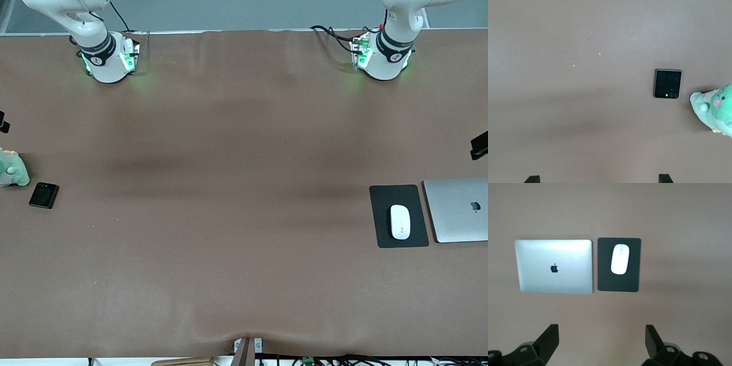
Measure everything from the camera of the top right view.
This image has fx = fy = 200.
<question>Vertically, in the gripper's view, how far is the soft green plush dinosaur toy near (728, 109) from the jaws' center line?</question>
<answer>2.0 cm up.</answer>
<question>By how much, and which way, is the soft green plush dinosaur toy near (728, 109) off to the side of the gripper?
(A) 26.2 cm to the right (B) 26.2 cm to the left</question>
<answer>A</answer>
<question>remaining gripper advance to the soft green plush dinosaur toy near (728, 109)?
(A) 40.9 cm (B) 26.6 cm</question>
<answer>B</answer>
